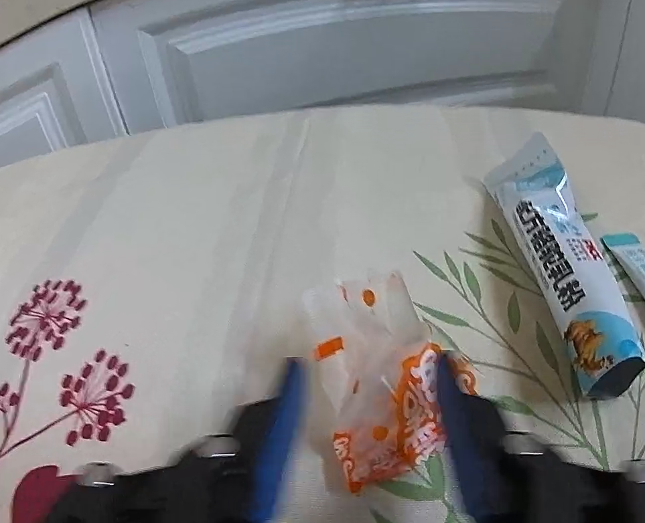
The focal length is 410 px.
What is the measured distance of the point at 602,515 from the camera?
0.06 metres

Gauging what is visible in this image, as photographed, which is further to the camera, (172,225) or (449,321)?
(172,225)

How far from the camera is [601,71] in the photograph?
1.926 feet

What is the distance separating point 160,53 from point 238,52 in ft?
0.31

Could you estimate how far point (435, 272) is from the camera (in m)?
0.17

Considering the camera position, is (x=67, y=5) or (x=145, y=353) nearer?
(x=145, y=353)

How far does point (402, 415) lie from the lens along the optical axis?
11.0cm

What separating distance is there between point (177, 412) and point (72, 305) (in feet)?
0.30

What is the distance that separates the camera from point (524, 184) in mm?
177

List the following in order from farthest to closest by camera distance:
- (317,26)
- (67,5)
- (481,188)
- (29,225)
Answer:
1. (317,26)
2. (67,5)
3. (29,225)
4. (481,188)

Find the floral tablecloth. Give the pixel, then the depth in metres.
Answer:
(161, 233), 0.210 metres

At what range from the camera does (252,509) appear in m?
0.07

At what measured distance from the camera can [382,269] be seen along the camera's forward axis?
174mm

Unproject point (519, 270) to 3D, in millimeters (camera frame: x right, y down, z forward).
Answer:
(85, 4, 163)

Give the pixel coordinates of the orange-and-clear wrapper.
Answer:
(382, 393)

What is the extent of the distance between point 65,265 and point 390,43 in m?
0.47

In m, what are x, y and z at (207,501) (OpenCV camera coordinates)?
(-0.022, 0.043, 0.063)

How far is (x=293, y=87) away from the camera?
499mm

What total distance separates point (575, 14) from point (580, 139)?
1.699 feet
